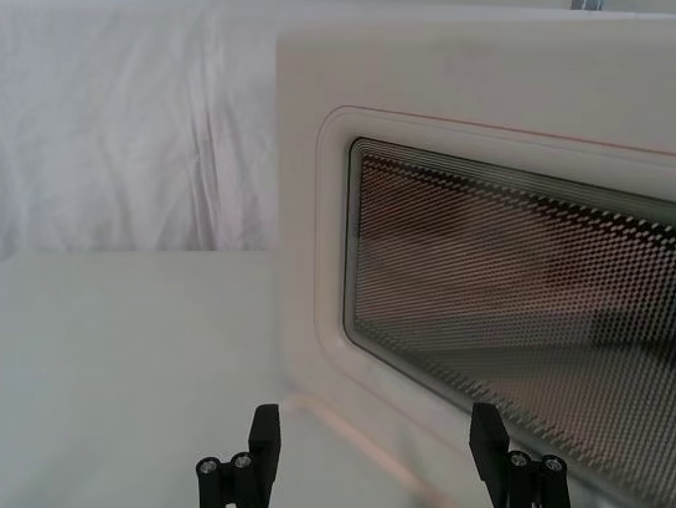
The 3D distance between the point at (263, 332) and the point at (583, 288) comes to 317 millimeters.
The point at (108, 478) and the point at (242, 235) are 428 millimeters apart.
The point at (106, 183) is at a depth of 656 millimeters.
